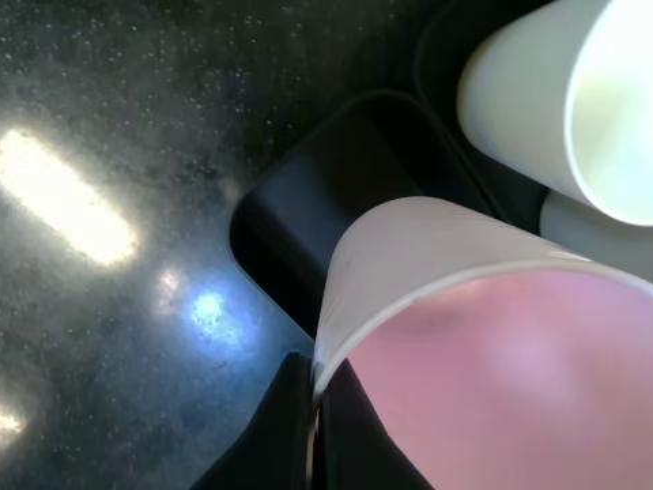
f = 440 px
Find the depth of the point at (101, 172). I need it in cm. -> It's about 18 centimetres away.
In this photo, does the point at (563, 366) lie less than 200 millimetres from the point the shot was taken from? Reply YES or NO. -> YES
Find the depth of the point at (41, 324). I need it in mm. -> The point at (41, 324) sits about 187 millimetres away.
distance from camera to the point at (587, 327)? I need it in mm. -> 115 millimetres or so.
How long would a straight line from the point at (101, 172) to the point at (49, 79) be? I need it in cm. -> Close to 4 centimetres.
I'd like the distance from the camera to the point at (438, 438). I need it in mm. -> I'd say 127 millimetres.
